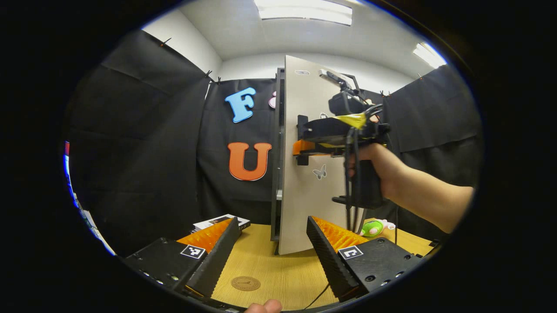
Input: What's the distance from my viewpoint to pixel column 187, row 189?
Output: 795 millimetres
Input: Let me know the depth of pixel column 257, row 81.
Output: 1089 millimetres
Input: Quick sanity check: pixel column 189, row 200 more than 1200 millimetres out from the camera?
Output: nope
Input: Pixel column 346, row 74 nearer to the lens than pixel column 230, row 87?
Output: yep
